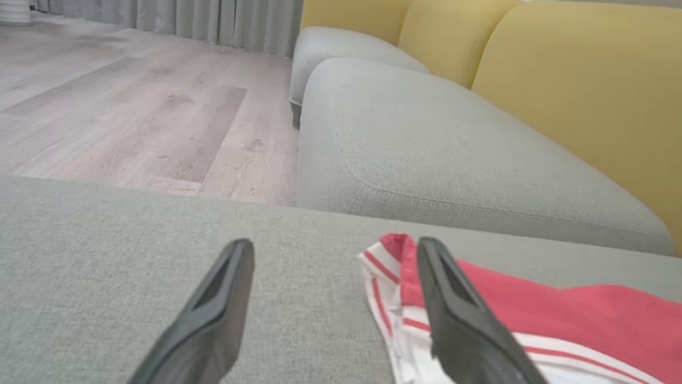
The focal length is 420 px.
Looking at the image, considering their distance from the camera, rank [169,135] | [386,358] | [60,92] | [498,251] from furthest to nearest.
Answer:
[60,92], [169,135], [498,251], [386,358]

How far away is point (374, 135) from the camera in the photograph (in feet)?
2.268

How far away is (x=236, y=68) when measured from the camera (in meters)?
2.661

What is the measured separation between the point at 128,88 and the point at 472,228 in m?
1.787

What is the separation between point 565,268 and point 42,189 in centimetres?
44.1

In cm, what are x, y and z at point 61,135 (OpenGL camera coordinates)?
(-86.8, 17.6, -127.0)

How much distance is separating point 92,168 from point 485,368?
4.166 ft

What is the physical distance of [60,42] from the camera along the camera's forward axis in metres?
2.388

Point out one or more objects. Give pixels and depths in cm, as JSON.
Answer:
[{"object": "wood floor", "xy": [42, 99], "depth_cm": 151.5}, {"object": "yellow sofa", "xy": [680, 106], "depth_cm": 73.7}]

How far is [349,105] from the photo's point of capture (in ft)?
2.841

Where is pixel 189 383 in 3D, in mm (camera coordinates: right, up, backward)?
(-25, -31, -65)

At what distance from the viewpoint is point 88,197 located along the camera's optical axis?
32.7cm

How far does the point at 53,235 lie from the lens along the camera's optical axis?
0.869 ft

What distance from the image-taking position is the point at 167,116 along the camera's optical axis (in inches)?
63.52

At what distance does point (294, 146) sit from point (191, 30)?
230.6 centimetres

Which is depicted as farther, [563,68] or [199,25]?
[199,25]

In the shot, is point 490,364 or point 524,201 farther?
point 524,201

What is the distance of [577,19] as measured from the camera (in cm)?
110.2
